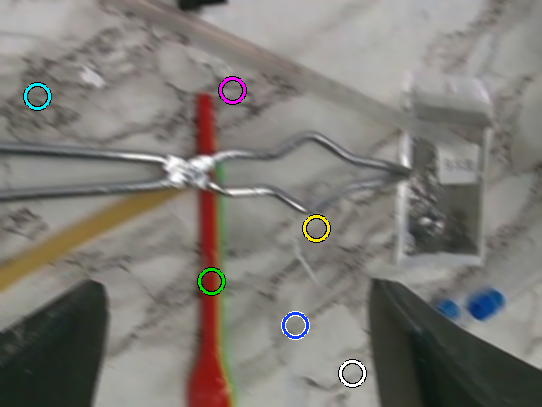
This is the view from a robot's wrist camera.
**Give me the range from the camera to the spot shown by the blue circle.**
28.3cm

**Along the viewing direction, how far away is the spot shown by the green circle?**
25.6cm

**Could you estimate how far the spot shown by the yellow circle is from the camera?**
28.3cm

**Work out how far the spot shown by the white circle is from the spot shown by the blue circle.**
4.4cm

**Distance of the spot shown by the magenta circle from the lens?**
25.7cm

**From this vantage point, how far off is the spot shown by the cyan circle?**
22.0cm

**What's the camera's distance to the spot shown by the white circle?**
30.2cm

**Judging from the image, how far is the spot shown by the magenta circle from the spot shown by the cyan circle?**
7.7cm

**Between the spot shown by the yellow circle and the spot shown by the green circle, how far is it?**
5.7cm

